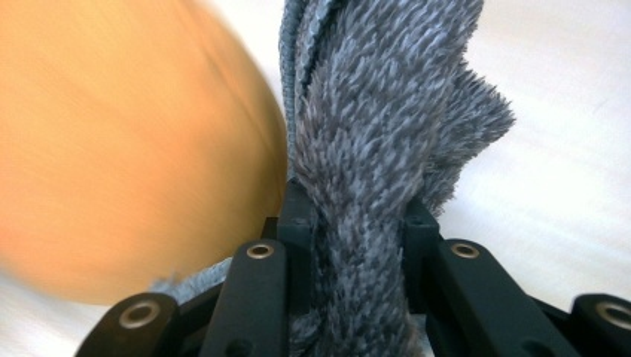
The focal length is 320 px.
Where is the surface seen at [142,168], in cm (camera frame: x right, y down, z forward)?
(-6.0, -0.3, 11.2)

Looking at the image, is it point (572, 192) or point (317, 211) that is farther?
point (572, 192)

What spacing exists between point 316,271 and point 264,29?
17.9 cm

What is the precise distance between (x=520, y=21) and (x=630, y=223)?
12.8 cm

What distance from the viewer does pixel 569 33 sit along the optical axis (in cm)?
19.1

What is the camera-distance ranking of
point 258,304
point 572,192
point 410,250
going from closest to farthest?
point 258,304 < point 410,250 < point 572,192

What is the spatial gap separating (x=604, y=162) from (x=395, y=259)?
155 mm

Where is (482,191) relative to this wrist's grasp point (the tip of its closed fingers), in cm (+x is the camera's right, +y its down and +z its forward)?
(7.4, 0.0, 4.7)

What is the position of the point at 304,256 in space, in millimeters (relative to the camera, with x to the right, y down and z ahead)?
(-2, 18, 75)

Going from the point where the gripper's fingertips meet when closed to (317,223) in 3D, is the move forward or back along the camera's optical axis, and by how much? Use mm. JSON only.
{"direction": "back", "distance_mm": 32}

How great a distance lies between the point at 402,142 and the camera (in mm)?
75

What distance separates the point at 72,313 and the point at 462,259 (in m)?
0.172

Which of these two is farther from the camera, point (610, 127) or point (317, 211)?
point (610, 127)

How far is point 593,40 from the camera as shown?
0.617 feet

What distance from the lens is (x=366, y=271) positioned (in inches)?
2.90

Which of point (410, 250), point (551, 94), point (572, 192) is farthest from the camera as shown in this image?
point (551, 94)

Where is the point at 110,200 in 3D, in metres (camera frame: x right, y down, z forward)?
(-0.069, 0.007, 0.109)

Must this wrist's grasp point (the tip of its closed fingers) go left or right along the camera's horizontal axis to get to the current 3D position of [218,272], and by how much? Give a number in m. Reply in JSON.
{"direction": "left", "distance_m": 0.034}

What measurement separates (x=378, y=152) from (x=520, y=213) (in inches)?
4.61

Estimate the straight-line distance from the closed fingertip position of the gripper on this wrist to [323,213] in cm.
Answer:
3.3

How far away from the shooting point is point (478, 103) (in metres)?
0.094

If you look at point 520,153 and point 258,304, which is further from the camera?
point 520,153

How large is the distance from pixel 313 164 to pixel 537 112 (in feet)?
0.511

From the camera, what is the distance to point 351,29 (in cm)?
7.5

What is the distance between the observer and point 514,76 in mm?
182

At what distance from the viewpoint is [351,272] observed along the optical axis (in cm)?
7.4

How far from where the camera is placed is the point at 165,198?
117mm
